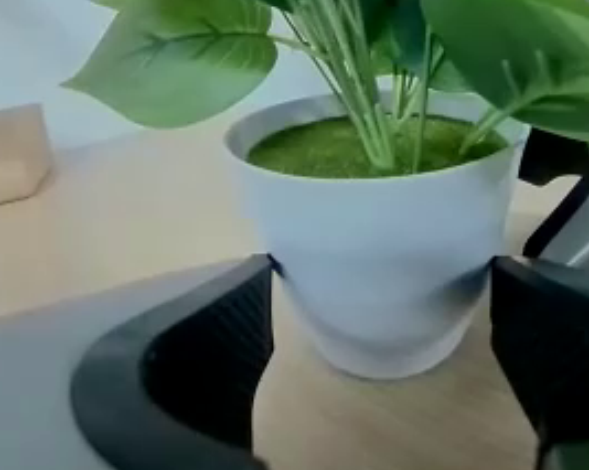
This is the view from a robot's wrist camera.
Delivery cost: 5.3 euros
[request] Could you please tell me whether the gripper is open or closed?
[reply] It is open.
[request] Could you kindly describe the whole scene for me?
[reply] A leafy green plant in a smooth white pot stands on a light wood-look surface, with a green, moss-like layer around its stems. Two black gripper fingers reach in from the lower edges of the picture, one on either side of the pot. Part of a light brown object can be seen at the left edge, in front of a pale background.
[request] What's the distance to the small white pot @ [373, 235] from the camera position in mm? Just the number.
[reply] 70
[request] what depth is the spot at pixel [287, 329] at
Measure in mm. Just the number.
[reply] 163
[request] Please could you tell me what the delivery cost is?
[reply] The delivery cost is 5.3 euros.
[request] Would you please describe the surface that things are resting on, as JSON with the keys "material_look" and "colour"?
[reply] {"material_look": "wood-like", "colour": "light beige"}
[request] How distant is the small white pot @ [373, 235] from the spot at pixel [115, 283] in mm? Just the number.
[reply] 187
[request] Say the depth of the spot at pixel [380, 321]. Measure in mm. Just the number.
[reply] 92
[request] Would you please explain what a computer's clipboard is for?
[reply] A clipboard temporarily holds copied or cut content so that it can be pasted somewhere else.
